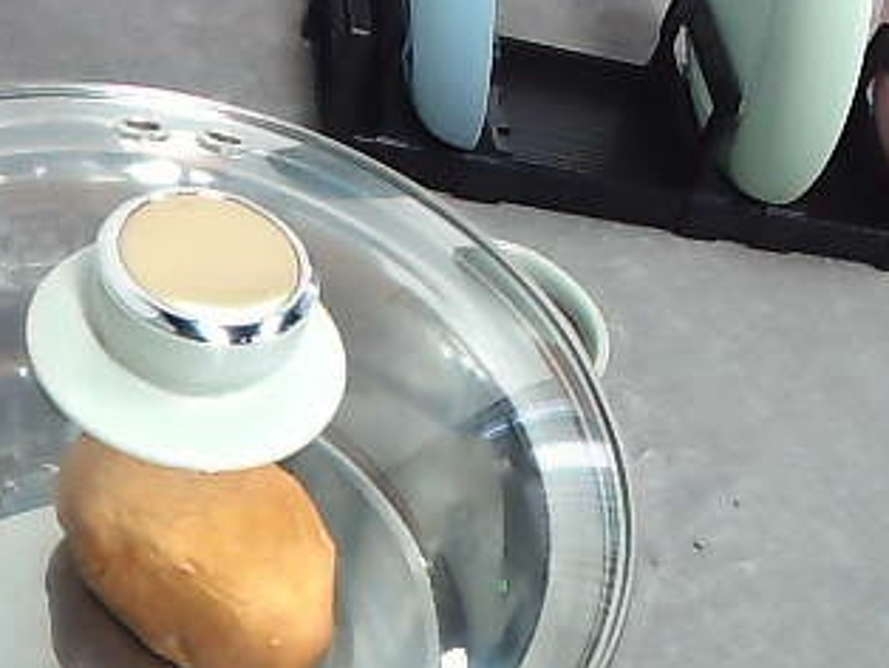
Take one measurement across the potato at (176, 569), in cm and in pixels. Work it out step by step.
Physical span ~ 7.5 cm
Endpoints: (71, 554), (331, 593)
Span in the image = sqrt((331 - 71)**2 + (593 - 554)**2) = 263 px
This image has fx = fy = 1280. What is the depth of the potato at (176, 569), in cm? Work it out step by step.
Distance from the camera = focal length * physical span / span in the image = 1280 * 7.5 / 263 = 36.5 cm
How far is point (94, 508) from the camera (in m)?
0.35
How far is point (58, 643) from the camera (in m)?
0.38
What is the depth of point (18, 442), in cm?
40.6
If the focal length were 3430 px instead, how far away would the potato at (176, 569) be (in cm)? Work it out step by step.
Distance from the camera = focal length * physical span / span in the image = 3430 * 7.5 / 263 = 97.8 cm
